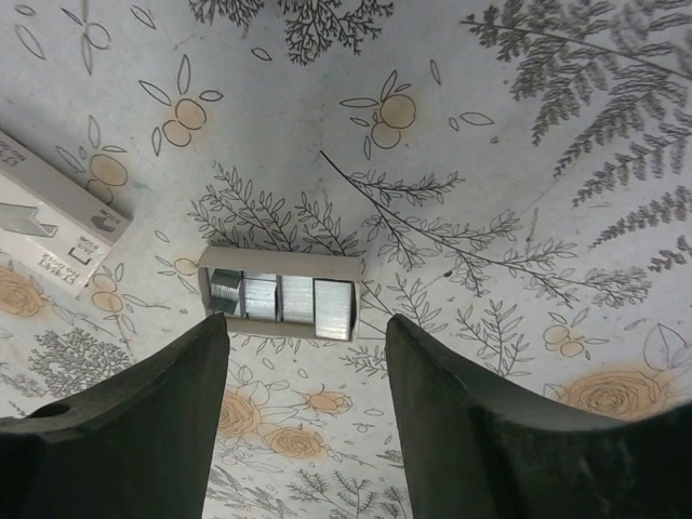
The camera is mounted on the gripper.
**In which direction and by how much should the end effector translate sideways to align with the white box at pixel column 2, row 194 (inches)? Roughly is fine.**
Left by 4 in.

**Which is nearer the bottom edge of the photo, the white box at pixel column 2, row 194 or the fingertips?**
The fingertips.

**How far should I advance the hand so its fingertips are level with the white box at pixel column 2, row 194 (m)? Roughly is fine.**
Around 0.03 m.

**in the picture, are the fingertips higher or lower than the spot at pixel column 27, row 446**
Higher.

